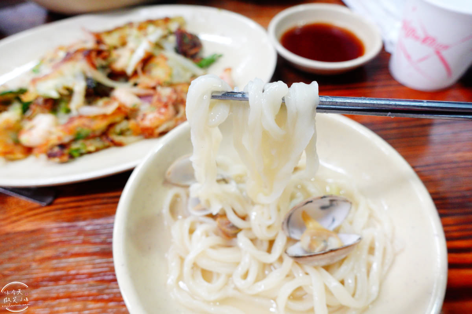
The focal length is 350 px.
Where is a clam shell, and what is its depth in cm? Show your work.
Pixel: (325, 254)
Edges: (290, 257), (359, 241)
Apparent size = √((359 - 290)² + (257 - 241)²) = 71 px
Physical size ≈ 3.4 cm
Depth = focal length × physical size / apparent size = 350 × 3.4 / 71 = 16.8 cm
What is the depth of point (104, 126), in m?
0.26
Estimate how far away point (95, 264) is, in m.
0.19
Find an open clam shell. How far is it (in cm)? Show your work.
Pixel: (328, 221)
Edges: (303, 263), (335, 195)
Apparent size = √((335 - 303)² + (263 - 195)²) = 75 px
Physical size ≈ 3.9 cm
Depth = focal length × physical size / apparent size = 350 × 3.9 / 75 = 18.2 cm
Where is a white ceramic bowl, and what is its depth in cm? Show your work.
Pixel: (329, 18)
Edges: (269, 26), (381, 42)
Apparent size = √((381 - 269)² + (42 - 26)²) = 113 px
Physical size ≈ 10.1 cm
Depth = focal length × physical size / apparent size = 350 × 10.1 / 113 = 31.3 cm
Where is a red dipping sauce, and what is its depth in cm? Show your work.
Pixel: (323, 42)
Edges: (280, 38), (363, 47)
Apparent size = √((363 - 280)² + (47 - 38)²) = 83 px
Physical size ≈ 7.5 cm
Depth = focal length × physical size / apparent size = 350 × 7.5 / 83 = 31.6 cm
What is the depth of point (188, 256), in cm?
17.9
